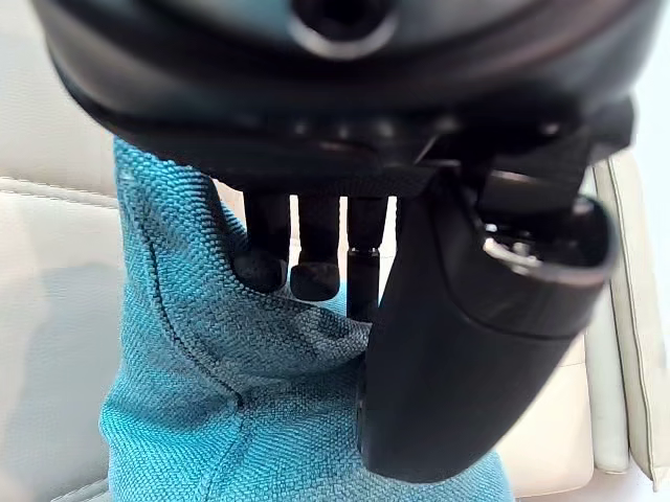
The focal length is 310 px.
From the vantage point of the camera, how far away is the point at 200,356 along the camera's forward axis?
8.1 centimetres

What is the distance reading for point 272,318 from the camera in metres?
0.081

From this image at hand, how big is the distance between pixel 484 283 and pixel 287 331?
5.3 cm

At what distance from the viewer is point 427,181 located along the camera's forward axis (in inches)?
2.35

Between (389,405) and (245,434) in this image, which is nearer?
(389,405)

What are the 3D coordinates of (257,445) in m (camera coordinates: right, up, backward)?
(-0.027, -0.052, -0.092)

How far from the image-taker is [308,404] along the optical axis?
9.5 centimetres

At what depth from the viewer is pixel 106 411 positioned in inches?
4.11

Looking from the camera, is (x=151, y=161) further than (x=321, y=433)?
No

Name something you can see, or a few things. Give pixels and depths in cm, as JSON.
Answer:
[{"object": "cushion", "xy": [209, 419], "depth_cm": 9.5}]

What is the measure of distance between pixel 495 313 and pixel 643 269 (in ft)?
2.236

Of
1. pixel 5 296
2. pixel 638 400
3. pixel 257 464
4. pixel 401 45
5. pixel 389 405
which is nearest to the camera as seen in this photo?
pixel 401 45

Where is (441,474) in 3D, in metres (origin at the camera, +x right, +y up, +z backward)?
(0.021, -0.046, -0.070)

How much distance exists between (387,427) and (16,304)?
235mm

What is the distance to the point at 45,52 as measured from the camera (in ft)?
0.663

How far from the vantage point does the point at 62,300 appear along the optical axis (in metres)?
0.200

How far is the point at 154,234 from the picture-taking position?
0.070 meters

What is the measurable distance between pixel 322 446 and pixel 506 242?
7.7 cm
